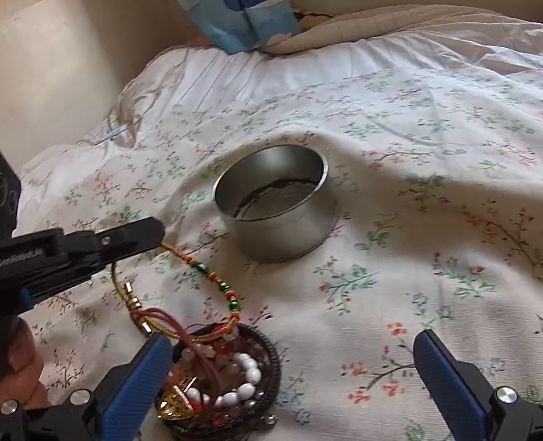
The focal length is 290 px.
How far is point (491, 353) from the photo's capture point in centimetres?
11.2

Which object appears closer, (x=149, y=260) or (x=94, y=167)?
(x=149, y=260)

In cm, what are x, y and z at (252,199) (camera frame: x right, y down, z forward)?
(-2.0, -2.1, 29.6)

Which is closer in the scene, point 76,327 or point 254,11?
point 76,327

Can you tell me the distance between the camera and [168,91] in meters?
0.70

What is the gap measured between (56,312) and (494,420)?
39.4cm

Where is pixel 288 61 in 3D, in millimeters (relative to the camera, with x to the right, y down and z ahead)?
(42, -457, 756)

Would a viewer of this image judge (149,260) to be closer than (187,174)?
Yes

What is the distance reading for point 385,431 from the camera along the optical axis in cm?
10.3

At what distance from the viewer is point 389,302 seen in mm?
171

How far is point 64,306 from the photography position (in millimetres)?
280

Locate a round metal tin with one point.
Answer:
(273, 208)

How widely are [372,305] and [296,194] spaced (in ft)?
0.47

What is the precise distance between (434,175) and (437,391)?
168 mm

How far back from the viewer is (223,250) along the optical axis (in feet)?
0.88

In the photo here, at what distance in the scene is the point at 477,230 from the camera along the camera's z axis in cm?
17.6

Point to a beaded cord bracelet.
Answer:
[213,280]

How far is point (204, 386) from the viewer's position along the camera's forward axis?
0.499 ft

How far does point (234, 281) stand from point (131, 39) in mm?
1136

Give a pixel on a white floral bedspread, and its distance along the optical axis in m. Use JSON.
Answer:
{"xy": [457, 230], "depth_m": 0.186}
